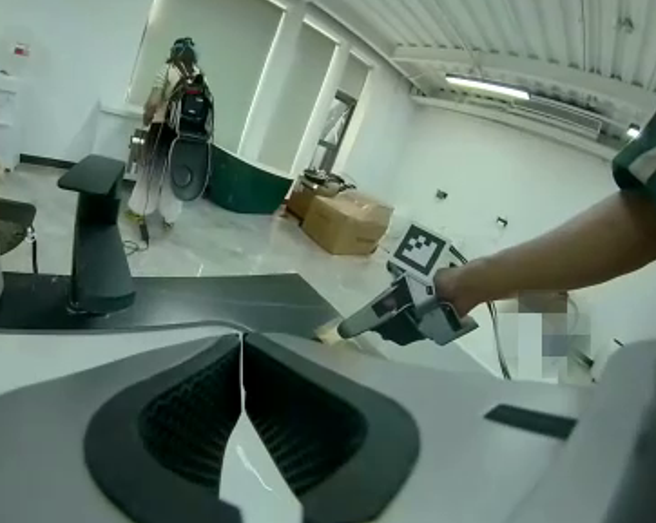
[request] how far away is the point at (279, 122) from the point at (19, 116)
A. 310 centimetres
B. 169 centimetres
[reply] A.
[request] distance from camera to the point at (211, 57)?
A. 230 centimetres
B. 109 centimetres
[reply] A.
[request] Looking at this photo, what's the depth of the point at (299, 127)?
A. 368 centimetres
B. 1778 centimetres
C. 1051 centimetres
D. 622 centimetres
[reply] A.
[request] Need to know the nearer one: the point at (19, 116) or the point at (414, 129).
A. the point at (19, 116)
B. the point at (414, 129)
[reply] A.
[request] Can you tell how far the point at (209, 263) is from the camera?
A. 373 centimetres
B. 536 centimetres
C. 181 centimetres
D. 260 centimetres
[reply] C.
[request] camera to the point at (164, 241) distance pls
A. 1387 centimetres
B. 348 centimetres
C. 174 centimetres
D. 695 centimetres
[reply] C.
